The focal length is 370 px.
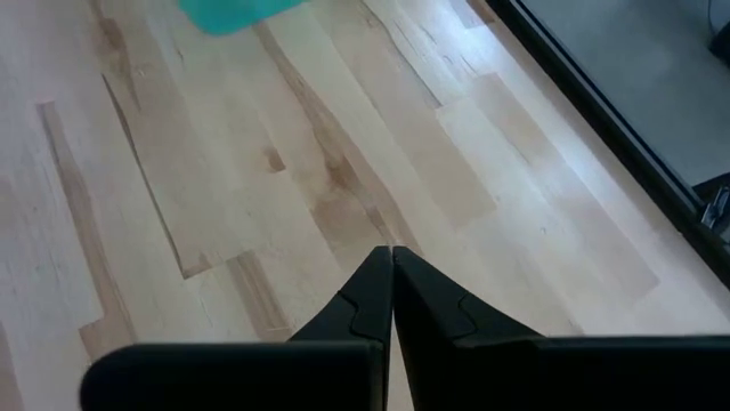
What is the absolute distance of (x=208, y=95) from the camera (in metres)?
0.276

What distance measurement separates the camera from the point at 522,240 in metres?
0.278

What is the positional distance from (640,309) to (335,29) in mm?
331

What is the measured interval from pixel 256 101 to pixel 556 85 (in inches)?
10.98

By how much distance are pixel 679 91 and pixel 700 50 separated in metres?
0.405

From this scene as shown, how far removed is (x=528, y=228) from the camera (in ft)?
0.930

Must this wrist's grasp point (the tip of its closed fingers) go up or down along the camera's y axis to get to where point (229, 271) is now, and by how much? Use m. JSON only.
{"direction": "down", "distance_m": 0.023}

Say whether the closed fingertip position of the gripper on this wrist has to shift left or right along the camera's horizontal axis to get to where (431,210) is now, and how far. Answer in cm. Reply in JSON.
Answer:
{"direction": "right", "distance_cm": 4.0}

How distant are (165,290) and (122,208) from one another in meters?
0.061

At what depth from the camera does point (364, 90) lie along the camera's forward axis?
0.307 m

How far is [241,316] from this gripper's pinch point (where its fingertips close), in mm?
145

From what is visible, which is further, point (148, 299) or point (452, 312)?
point (148, 299)

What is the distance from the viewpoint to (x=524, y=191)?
29.7 centimetres

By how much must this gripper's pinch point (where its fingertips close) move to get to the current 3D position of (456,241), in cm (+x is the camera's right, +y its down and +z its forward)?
(5.7, 0.8, 15.8)

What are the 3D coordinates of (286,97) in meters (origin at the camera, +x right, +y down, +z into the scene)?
(-0.058, -0.082, 0.289)

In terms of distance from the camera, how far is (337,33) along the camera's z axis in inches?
12.87

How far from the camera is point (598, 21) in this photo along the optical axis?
6.059 ft

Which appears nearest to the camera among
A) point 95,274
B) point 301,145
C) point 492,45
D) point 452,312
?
point 452,312

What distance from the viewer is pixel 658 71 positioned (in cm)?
177.5

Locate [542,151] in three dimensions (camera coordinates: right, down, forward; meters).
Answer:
(0.154, -0.045, 0.318)

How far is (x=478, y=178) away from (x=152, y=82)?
255 mm

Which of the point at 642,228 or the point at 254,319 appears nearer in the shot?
the point at 254,319

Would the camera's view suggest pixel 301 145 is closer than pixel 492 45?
Yes

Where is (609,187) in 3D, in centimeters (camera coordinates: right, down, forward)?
(21.1, -1.4, 31.6)

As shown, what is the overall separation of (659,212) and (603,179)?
0.054 meters

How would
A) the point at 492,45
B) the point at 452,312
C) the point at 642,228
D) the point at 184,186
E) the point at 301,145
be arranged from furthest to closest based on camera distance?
1. the point at 492,45
2. the point at 642,228
3. the point at 301,145
4. the point at 184,186
5. the point at 452,312

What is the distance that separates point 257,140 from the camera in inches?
10.58
